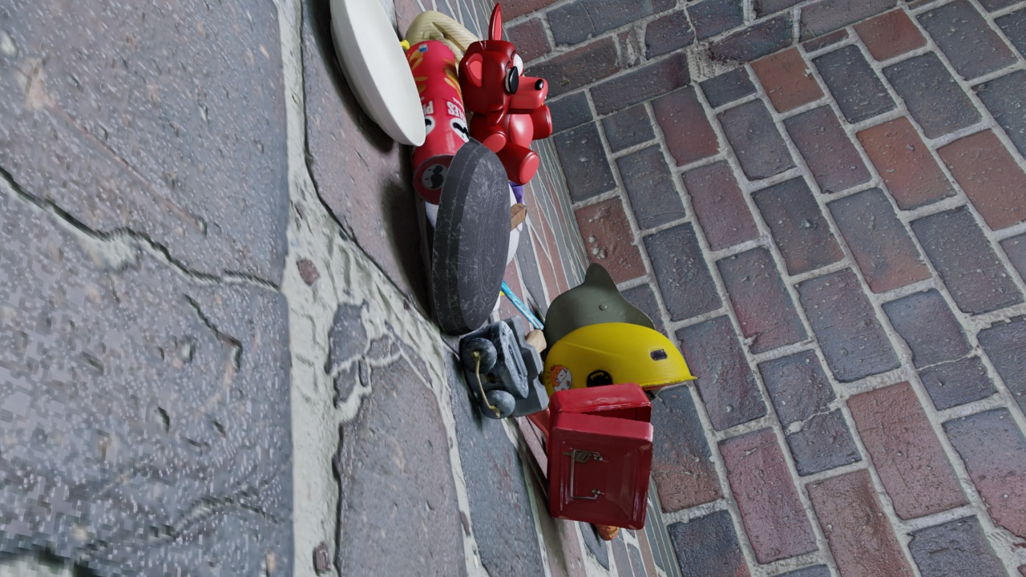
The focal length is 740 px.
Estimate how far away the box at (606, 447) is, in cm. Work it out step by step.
Endpoints: (602, 385), (601, 524)
Real size ≈ 17.7 cm
Size in pixels = √((602 − 601)² + (524 − 385)²) = 139 px
Depth = focal length × real size ÷ size in pixels = 740 × 17.7 ÷ 139 = 94.2 cm
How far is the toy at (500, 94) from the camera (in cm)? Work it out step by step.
Endpoints: (496, 5), (524, 184)
Real size ≈ 24.5 cm
Size in pixels = √((524 − 496)² + (184 − 5)²) = 181 px
Depth = focal length × real size ÷ size in pixels = 740 × 24.5 ÷ 181 = 100.2 cm
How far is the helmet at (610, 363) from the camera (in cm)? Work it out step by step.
Endpoints: (543, 373), (687, 365)
Real size ≈ 22.4 cm
Size in pixels = √((687 − 543)² + (373 − 365)²) = 144 px
Depth = focal length × real size ÷ size in pixels = 740 × 22.4 ÷ 144 = 115.1 cm
